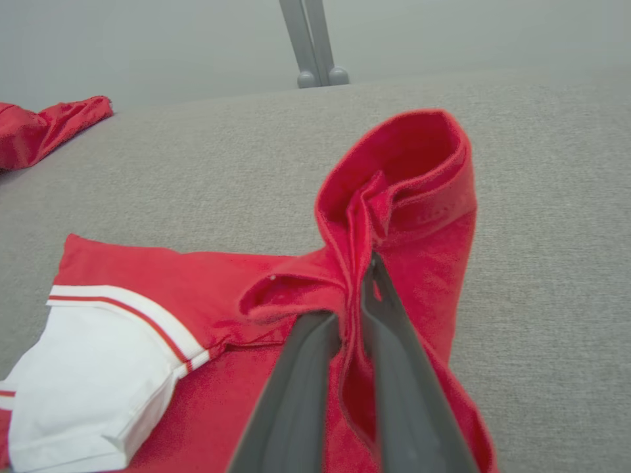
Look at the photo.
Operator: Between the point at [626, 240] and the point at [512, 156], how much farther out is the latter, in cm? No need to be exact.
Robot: 6
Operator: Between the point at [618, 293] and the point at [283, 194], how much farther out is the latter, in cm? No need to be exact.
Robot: 10
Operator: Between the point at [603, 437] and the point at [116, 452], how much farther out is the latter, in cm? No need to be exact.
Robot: 4
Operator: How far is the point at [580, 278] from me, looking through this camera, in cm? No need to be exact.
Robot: 20
